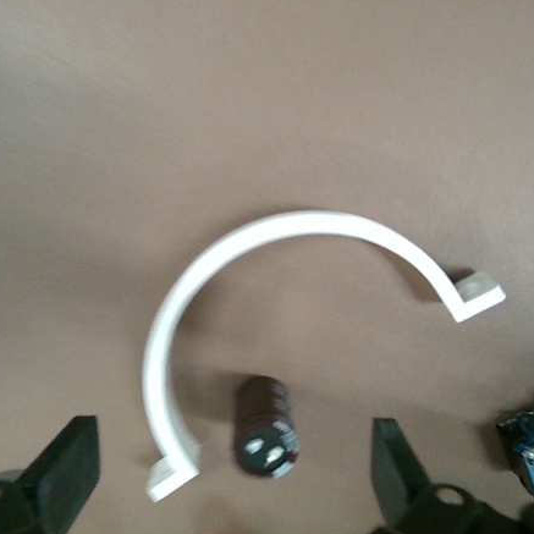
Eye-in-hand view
Operator: Does the capacitor at <264, 425> fit in 1 centimeter of space side to side?
Robot: No
Operator: What's the camera depth reading for the white clamp at <204, 267> in centimeters? A rough figure will do.
Robot: 21 centimeters
Operator: Camera distance of the capacitor at <264, 425> in centimeters? A rough figure will do.
Robot: 20 centimeters
